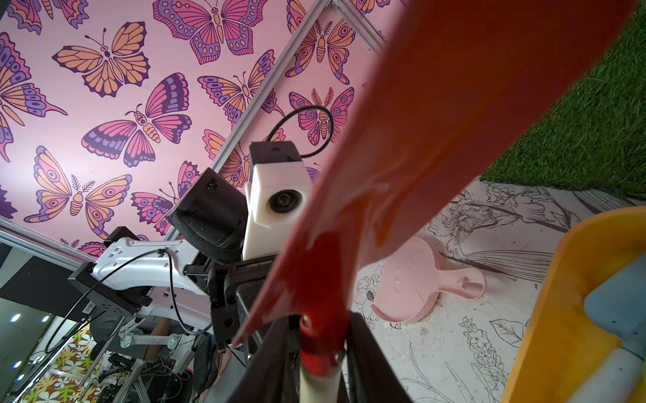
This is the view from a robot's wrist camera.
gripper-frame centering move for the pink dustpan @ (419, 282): Right: 0.169 m; down: 0.202 m.
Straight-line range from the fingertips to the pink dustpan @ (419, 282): 0.344 m.
